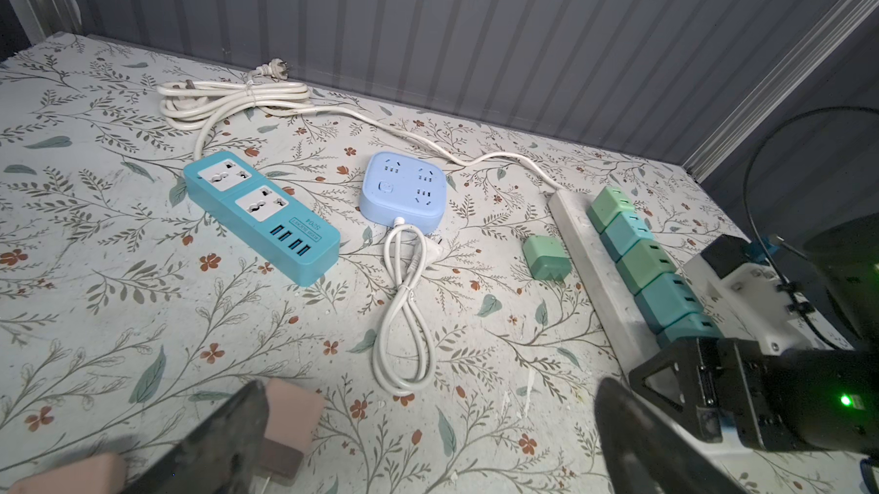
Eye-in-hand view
Query: Counting pixel rows from the top of the image, which of the pink square plug or the white power strip has the lower row index?
Result: the white power strip
Query: Turning the image 90 degrees counterclockwise, in which half would the pink square plug land, bottom or top?
Result: bottom
Query: Splitting the image down the middle and listing items per half, on which half's list, left or right, does the pink square plug not appear?
Result: right
Query: To get the pink square plug sharp after focusing on the white power strip, would the focus have to move closer in?
Result: yes
Query: Would a stick that only spans the distance from the camera to the white power strip be long enough to touch the pink square plug from the camera?
Result: yes
Query: To put the white power strip dead centre, is aiming the camera a bit more to the right the correct fix?
Result: yes
